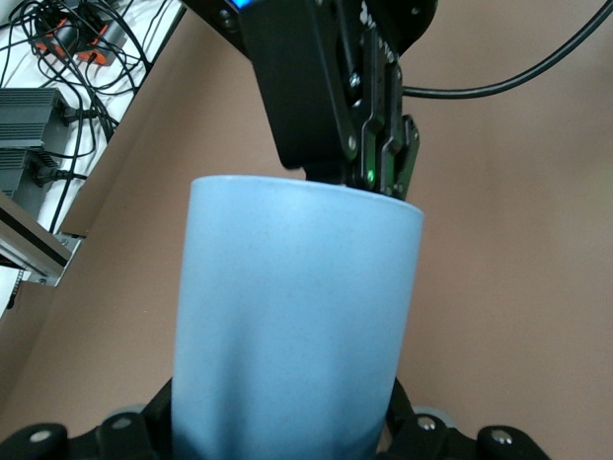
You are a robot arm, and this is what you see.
**Question:** Give the pixel coordinates of the cup.
**Answer:** (299, 308)

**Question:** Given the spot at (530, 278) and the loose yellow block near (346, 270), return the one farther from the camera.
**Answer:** There isn't a loose yellow block in this view.

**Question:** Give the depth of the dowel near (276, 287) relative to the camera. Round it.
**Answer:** This image doesn't seem to have a dowel in it.

